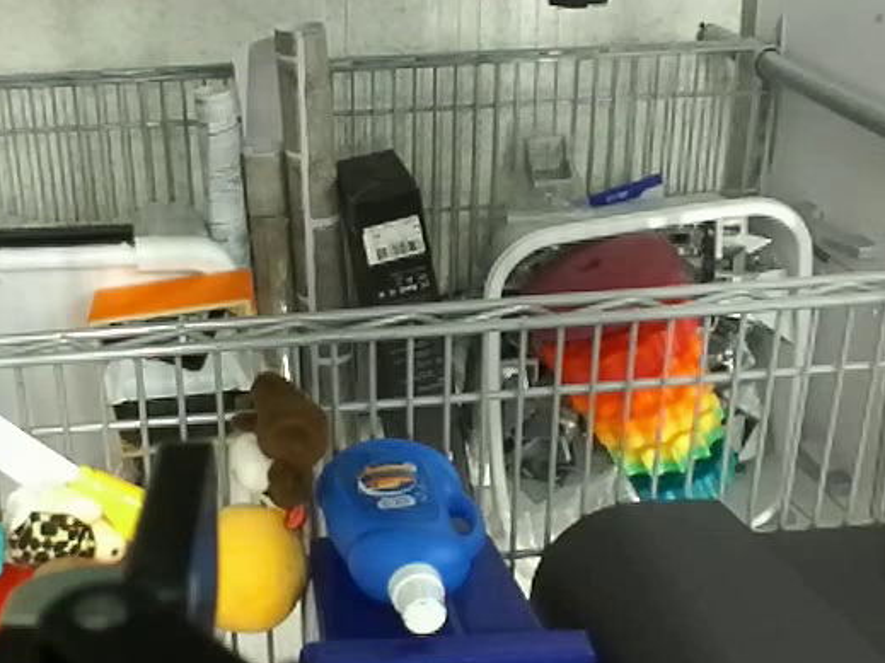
**Comparing the blue bottle with the brown plush toy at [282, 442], which is smaller in real life?
A) the blue bottle B) the brown plush toy**
B) the brown plush toy

**Tell me the move, in the camera's own directions (left/right, up/down, forward/back), that brings the brown plush toy at [282, 442] to where the blue bottle at [403, 522] is.
A) right 5.9 cm, then up 3.6 cm, then back 2.5 cm B) right 5.9 cm, then down 3.6 cm, then back 2.5 cm C) left 5.9 cm, then up 3.6 cm, then back 2.5 cm D) left 5.9 cm, then down 3.6 cm, then back 2.5 cm**
B) right 5.9 cm, then down 3.6 cm, then back 2.5 cm

